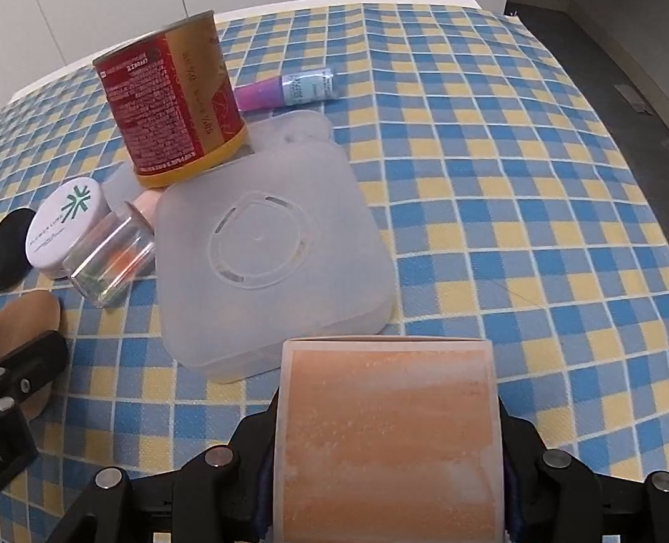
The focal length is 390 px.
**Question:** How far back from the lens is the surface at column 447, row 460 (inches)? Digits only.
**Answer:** 3

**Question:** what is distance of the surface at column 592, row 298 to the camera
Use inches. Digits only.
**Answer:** 5

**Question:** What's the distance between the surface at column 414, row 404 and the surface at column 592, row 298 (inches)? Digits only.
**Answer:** 4

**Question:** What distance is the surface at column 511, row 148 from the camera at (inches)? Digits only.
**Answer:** 7

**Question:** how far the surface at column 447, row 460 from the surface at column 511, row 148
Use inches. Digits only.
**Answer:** 6

